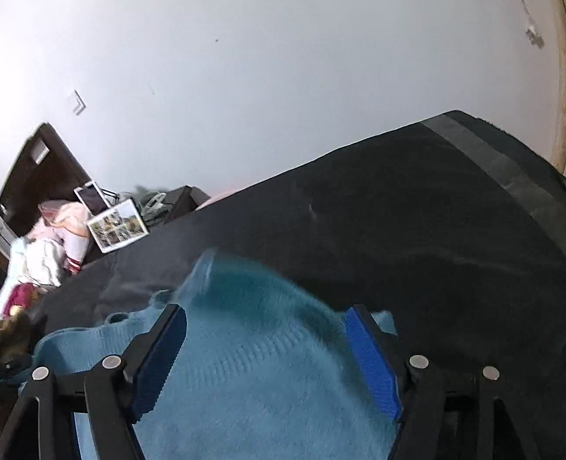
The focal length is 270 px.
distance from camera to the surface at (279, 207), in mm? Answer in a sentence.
The estimated depth of the surface at (279, 207) from the camera is 265mm.
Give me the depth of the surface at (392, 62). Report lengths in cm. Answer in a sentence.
Looking through the camera, the surface at (392, 62) is about 59.5cm away.
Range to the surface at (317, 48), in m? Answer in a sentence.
Measured from the camera, the surface at (317, 48) is 0.590m away.
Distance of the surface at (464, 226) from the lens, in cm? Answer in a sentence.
From the lens, the surface at (464, 226) is about 17.2cm away.
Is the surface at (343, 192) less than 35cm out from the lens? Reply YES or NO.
YES.
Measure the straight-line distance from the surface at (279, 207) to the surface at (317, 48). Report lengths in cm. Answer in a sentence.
The distance from the surface at (279, 207) to the surface at (317, 48) is 56.7cm.
